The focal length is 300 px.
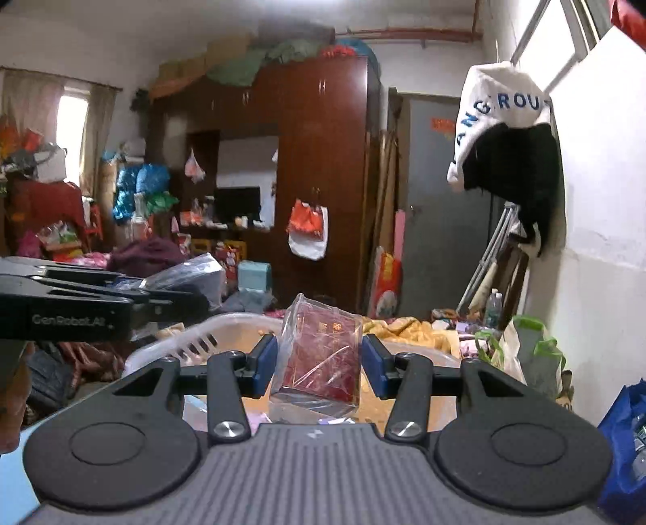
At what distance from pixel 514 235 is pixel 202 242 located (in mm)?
2689

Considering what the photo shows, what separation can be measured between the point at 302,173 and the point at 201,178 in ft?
4.438

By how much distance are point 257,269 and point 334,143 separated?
4.135 feet

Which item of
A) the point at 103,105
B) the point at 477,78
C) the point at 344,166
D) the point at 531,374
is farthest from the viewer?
the point at 103,105

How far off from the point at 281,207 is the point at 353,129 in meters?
0.913

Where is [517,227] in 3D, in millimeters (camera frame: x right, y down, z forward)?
(869, -186, 1113)

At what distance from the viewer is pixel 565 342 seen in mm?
767

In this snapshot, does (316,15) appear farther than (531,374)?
Yes

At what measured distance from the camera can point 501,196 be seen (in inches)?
40.45

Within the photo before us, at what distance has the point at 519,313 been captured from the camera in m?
1.308

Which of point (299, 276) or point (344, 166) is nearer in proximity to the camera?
point (344, 166)

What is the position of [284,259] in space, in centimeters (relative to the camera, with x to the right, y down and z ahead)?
(-32.0, -9.1, 266.4)

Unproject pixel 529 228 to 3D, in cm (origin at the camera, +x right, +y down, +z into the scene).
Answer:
(86.0, -16.9, 100.9)

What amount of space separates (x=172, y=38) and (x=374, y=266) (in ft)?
12.081

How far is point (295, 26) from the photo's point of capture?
2268 millimetres

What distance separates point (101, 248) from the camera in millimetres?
2837

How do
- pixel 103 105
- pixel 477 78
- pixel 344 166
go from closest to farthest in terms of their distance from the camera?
pixel 477 78, pixel 344 166, pixel 103 105

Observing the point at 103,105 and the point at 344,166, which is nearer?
the point at 344,166

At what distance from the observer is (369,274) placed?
2.597 metres

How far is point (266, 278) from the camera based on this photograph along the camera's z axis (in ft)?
8.500

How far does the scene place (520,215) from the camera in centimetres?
100.3

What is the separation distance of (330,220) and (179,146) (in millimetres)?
1955

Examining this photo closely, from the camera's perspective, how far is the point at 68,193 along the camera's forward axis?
2.189 m
